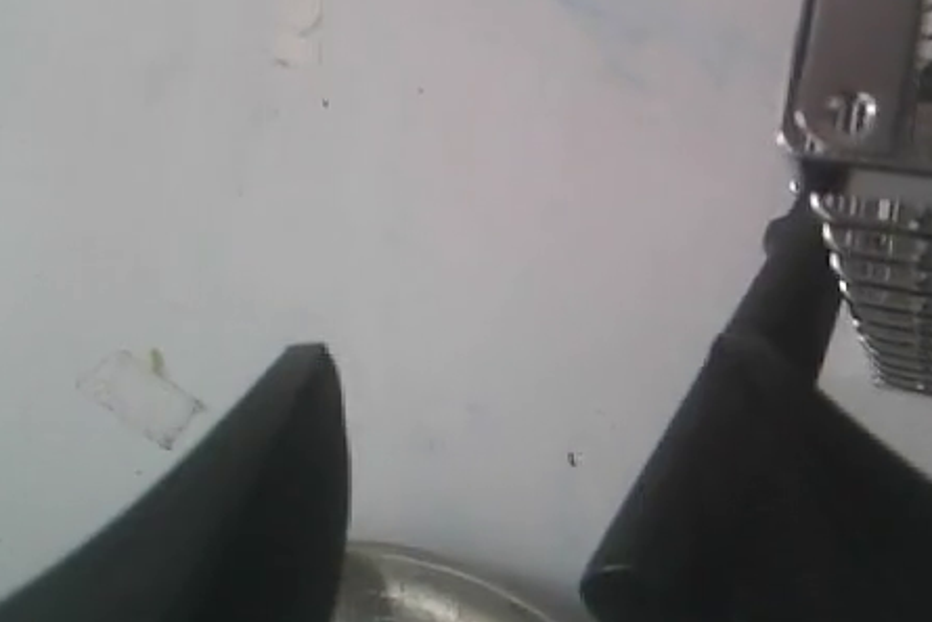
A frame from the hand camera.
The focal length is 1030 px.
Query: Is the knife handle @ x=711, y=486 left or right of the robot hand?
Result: Measured against the claw, the knife handle @ x=711, y=486 lies right.
